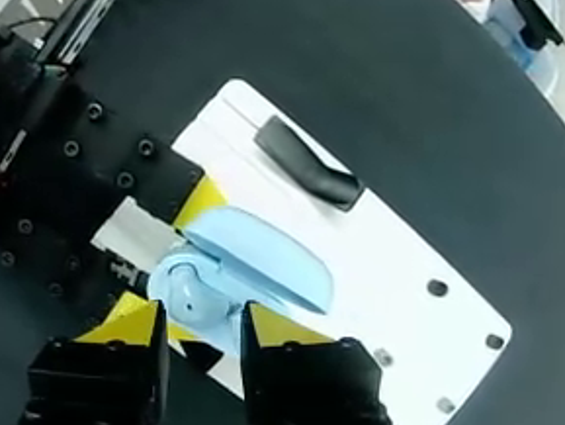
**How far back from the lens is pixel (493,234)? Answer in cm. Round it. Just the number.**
30

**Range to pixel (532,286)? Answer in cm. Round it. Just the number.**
31

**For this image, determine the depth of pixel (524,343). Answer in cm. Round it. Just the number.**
31

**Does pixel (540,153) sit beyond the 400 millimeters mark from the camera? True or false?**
False

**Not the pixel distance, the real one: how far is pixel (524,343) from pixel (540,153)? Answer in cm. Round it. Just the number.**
16

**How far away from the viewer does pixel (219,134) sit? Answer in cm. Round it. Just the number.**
25

